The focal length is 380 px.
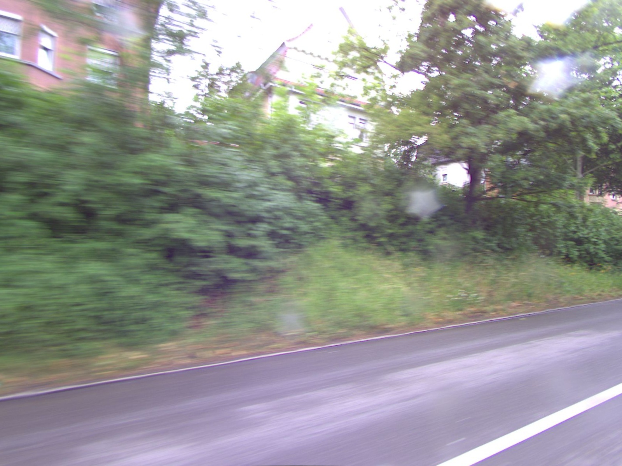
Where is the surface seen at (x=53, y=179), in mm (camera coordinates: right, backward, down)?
(-3991, -5814, -802)

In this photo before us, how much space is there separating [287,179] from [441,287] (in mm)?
4491

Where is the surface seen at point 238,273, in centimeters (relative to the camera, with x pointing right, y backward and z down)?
(-121, -630, 64)

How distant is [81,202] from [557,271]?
1235 cm

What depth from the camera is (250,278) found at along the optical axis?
23.0 feet

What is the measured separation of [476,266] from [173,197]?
28.0 ft

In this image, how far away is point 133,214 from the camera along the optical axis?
597 centimetres

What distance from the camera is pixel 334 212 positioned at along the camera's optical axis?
10583mm

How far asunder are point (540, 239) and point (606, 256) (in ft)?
8.66

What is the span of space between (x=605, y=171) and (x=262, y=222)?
69.2ft

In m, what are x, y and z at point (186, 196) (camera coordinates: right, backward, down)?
(-2.12, -6.40, -0.59)

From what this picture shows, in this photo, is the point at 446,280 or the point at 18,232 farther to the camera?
the point at 446,280

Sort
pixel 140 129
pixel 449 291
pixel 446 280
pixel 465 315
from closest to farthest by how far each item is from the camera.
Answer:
1. pixel 140 129
2. pixel 465 315
3. pixel 449 291
4. pixel 446 280

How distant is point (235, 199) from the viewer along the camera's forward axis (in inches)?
282

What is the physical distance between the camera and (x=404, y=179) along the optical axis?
1200cm

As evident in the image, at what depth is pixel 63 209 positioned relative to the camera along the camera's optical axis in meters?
5.36

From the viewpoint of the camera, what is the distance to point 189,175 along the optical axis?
6.39 metres

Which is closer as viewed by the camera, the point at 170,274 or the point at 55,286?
the point at 55,286

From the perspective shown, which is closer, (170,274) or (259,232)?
(170,274)

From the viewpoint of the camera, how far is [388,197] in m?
11.0

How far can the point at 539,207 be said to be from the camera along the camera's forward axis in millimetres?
13706

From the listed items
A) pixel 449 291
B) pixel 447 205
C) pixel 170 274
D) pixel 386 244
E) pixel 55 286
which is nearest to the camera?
pixel 55 286

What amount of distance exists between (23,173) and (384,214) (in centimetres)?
808
